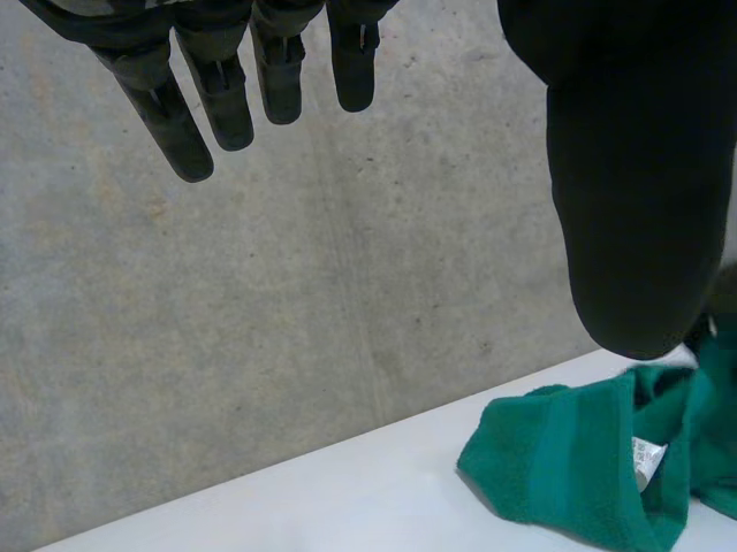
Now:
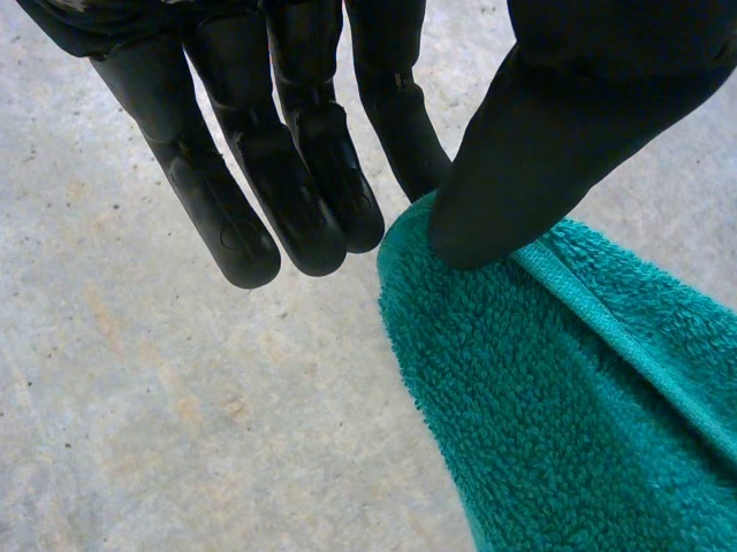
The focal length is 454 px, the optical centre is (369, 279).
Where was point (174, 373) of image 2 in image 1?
[103, 159]
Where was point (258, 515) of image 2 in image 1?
[155, 309]
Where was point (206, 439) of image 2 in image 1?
[121, 230]
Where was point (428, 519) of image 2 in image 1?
[305, 355]
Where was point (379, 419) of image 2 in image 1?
[286, 262]
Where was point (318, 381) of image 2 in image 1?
[241, 210]
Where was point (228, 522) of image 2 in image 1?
[126, 306]
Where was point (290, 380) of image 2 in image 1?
[215, 201]
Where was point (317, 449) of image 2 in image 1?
[223, 269]
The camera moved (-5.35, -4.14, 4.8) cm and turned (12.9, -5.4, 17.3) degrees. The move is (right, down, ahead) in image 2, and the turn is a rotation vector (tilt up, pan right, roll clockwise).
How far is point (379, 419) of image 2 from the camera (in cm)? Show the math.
In image 1: (286, 262)
Lens distortion: small
Corrected for the turn = (286, 262) rotated by (-12.9, 5.4, -17.3) degrees = (342, 383)
Shift in x = 342 - 379 = -37 px
Pixels from centre = 342 - 369 = -27 px
Depth = (focal length * move right - pixels from centre * move ahead) / shift = (454 * (-5.35) - (-27) * 4.8) / (-37) = (-2428.9 - (-129.6)) / (-37) = -2299.3 / (-37) = 62.1 cm
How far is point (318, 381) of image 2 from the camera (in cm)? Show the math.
In image 1: (241, 210)
Lens distortion: small
Corrected for the turn = (241, 210) rotated by (-12.9, 5.4, -17.3) degrees = (287, 346)
Shift in y = 346 - 381 = -35 px
Pixels from centre = 346 - 279 = 67 px
Depth = (focal length * move down - pixels from centre * move ahead) / shift = (454 * (-4.14) - 67 * 4.8) / (-35) = (-1879.56 - 321.6) / (-35) = -2201.16 / (-35) = 62.9 cm
